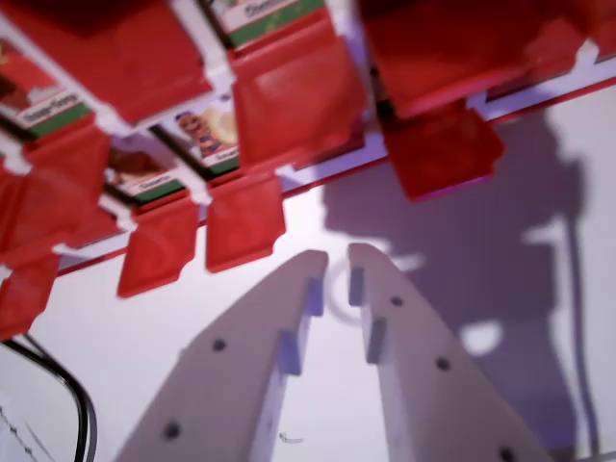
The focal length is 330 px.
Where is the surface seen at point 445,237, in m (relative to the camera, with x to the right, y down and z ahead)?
(0.054, 0.007, 0.133)

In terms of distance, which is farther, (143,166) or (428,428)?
(143,166)

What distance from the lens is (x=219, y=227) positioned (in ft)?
0.36

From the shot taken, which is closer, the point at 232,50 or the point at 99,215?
the point at 232,50

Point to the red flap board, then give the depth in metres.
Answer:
(289, 91), 0.073 metres

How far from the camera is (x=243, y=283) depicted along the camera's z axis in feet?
0.49

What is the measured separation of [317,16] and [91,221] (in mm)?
102

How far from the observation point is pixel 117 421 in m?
0.18

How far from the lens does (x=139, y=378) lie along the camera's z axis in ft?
0.56

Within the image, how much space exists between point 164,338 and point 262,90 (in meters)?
0.14

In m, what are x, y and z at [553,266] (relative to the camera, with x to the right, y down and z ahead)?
(0.096, 0.019, 0.131)

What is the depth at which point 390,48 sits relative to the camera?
0.07m

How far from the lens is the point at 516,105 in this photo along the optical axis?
0.11 meters

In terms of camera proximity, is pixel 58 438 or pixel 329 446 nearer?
pixel 329 446

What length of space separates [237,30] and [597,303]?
0.538ft

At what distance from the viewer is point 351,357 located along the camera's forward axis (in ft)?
0.50

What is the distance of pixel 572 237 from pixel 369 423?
0.398ft

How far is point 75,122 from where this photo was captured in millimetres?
91
